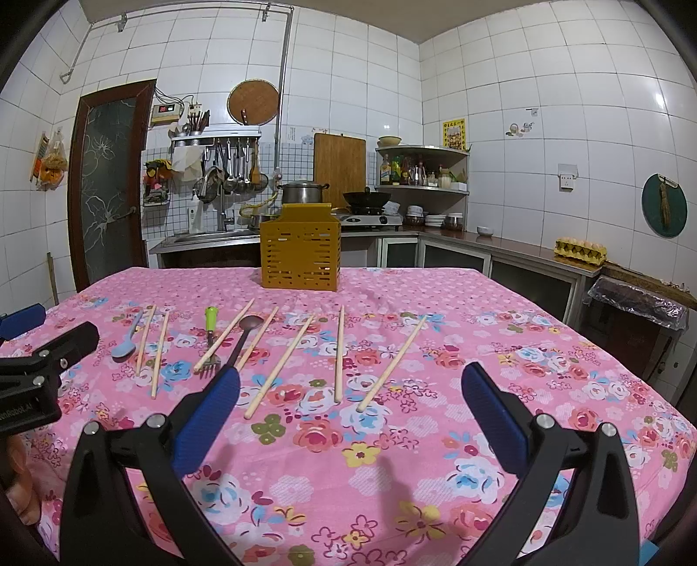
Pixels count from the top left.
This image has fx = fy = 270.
Q1. Verify: the point at (x=313, y=484) has smaller depth from the camera than the point at (x=505, y=174). (yes/no)
A1. Yes.

Q2. Is the point at (x=503, y=280) further away from the camera than the point at (x=273, y=481)? (yes/no)
A2. Yes.

Q3. Camera-to-point at (x=510, y=134) range (feet)?
A3. 4.6

Q4. how far away is the point at (x=524, y=157) from the camera in this shot
Report lengths in feet.
A4. 4.5

Q5. So how far away from us is the point at (x=505, y=95) in this picture (feet)?
A5. 4.4

Q6. Between the point at (x=524, y=157) and the point at (x=505, y=174), what's the distance (feet)?
A6. 0.7

